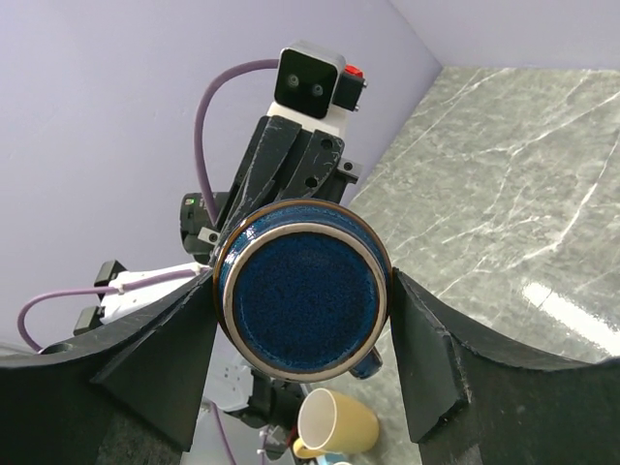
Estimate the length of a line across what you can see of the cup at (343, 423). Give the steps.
Real span ≈ 12.0 cm
Edges: (297, 423), (378, 423)
Span in the image = 378 - 297 = 81 px
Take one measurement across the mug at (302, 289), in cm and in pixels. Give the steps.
Real span ≈ 6.2 cm
Edges: (297, 200), (309, 382)
Span in the image = √((309 - 297)² + (382 - 200)²) = 182 px
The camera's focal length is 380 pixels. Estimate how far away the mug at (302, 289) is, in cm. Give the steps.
Depth = focal length · real span / span in the image = 380 · 6.2 / 182 = 12.9 cm
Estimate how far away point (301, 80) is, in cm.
25.2
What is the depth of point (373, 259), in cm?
12.4
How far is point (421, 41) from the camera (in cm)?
84.1
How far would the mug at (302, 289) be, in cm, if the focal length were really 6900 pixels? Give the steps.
Depth = focal length · real span / span in the image = 6900 · 6.2 / 182 = 235.1 cm
